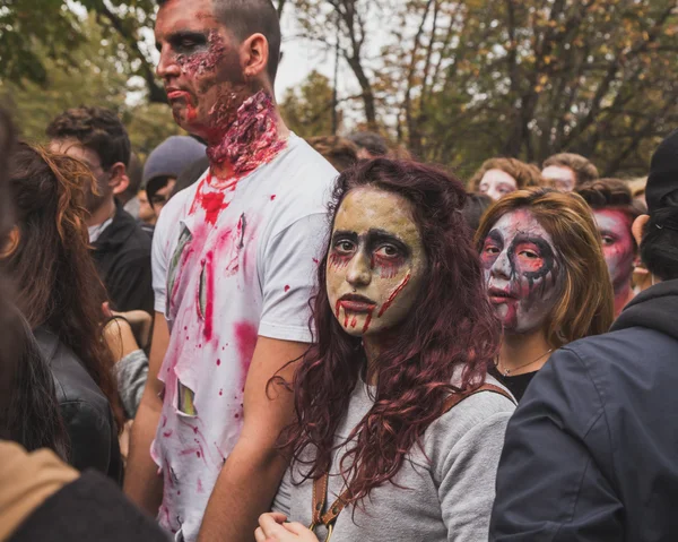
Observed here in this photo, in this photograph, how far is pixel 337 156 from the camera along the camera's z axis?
14.2ft

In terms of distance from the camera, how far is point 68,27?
9055 mm

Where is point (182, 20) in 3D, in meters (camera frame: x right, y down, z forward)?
(-0.52, -0.83, 2.91)

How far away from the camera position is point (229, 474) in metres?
2.47

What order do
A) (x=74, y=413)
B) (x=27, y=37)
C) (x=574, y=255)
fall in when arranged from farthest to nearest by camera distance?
(x=27, y=37), (x=574, y=255), (x=74, y=413)

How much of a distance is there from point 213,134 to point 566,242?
1.31 m

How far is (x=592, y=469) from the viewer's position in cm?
169

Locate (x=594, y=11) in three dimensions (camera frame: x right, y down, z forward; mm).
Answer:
(3723, -3765, 12688)

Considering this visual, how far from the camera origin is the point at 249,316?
265 centimetres

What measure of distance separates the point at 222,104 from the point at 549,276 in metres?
1.29

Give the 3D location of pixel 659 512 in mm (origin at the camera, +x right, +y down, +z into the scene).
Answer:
(611, 459, 1664)

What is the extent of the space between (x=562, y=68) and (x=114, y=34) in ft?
21.3

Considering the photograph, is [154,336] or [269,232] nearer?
[269,232]

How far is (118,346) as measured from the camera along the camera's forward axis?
12.0ft

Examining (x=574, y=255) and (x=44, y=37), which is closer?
(x=574, y=255)

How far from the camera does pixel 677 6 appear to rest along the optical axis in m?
12.6

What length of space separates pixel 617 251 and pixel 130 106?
25.4 metres

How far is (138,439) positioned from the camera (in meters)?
3.07

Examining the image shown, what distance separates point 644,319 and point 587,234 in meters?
1.39

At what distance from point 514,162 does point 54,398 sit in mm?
4407

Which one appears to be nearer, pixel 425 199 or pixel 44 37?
pixel 425 199

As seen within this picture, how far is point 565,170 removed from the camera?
619cm

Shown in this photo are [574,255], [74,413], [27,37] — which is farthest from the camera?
[27,37]
